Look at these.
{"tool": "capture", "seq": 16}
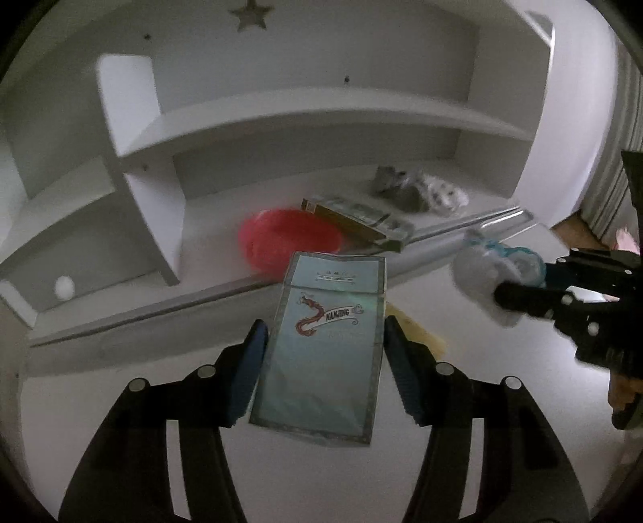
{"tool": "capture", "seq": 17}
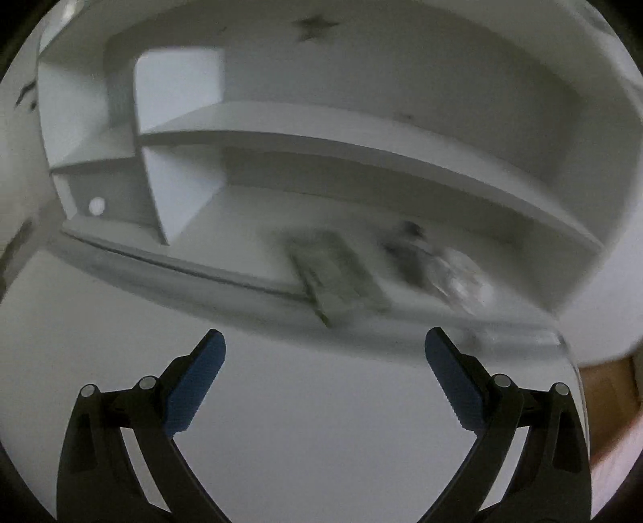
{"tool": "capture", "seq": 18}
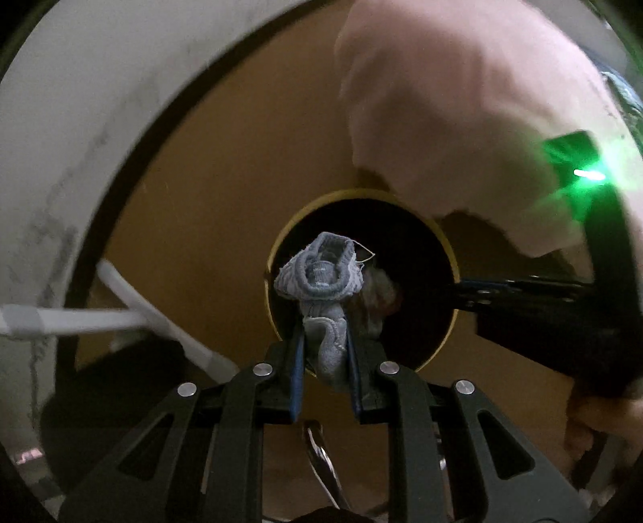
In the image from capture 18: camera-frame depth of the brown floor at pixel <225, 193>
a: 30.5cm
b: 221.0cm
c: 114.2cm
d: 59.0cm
d

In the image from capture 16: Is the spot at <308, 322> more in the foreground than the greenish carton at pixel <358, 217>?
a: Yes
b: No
a

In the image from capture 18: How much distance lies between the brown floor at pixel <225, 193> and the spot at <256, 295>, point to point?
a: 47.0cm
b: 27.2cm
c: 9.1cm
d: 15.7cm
b

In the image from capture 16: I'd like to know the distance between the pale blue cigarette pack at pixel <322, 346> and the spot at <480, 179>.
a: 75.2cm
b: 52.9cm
b

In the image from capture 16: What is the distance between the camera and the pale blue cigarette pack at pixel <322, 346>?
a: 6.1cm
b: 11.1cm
b

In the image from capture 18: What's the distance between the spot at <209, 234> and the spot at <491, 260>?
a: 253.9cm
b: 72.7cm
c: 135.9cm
b

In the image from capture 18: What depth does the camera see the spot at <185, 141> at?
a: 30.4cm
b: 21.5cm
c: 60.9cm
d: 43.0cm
c

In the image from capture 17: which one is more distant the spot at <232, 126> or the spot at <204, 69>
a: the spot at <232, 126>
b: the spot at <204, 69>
b

